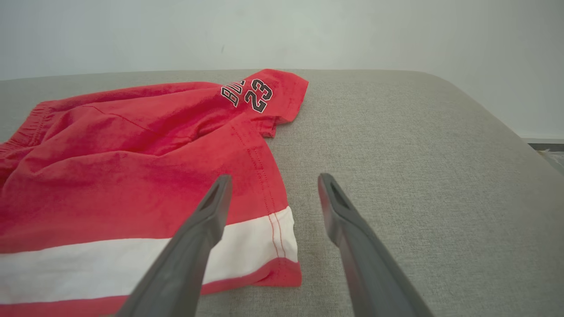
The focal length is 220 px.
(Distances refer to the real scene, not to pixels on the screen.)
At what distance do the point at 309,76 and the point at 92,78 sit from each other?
0.379m

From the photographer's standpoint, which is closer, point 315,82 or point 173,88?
point 173,88

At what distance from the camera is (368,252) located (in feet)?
0.228

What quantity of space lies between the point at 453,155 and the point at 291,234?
0.715 ft

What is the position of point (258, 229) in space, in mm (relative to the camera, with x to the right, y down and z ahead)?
(-18, 40, 163)

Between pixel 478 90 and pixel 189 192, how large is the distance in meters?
0.830

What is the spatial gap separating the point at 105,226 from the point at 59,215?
44mm

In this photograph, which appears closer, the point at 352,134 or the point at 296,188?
the point at 296,188

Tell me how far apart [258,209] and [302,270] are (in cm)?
5.7

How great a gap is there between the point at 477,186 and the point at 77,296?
13.94 inches

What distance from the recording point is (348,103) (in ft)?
1.009

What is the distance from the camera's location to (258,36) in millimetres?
529

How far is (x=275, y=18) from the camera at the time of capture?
504 millimetres

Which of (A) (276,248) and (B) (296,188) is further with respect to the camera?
(B) (296,188)

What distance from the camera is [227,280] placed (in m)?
0.147

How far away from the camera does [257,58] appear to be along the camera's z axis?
1.853 ft

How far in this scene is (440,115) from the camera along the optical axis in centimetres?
30.1

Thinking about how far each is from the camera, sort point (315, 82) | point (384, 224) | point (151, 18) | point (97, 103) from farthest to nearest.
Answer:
1. point (151, 18)
2. point (315, 82)
3. point (97, 103)
4. point (384, 224)

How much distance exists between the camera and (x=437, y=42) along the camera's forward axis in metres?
0.534

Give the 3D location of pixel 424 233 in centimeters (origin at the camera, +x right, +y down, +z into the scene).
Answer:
(11.9, 4.9, 18.0)

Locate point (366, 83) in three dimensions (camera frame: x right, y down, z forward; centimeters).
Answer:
(14.2, -15.7, 36.5)

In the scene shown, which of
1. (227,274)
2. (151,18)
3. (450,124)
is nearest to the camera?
(227,274)

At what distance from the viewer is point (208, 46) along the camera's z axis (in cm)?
54.3
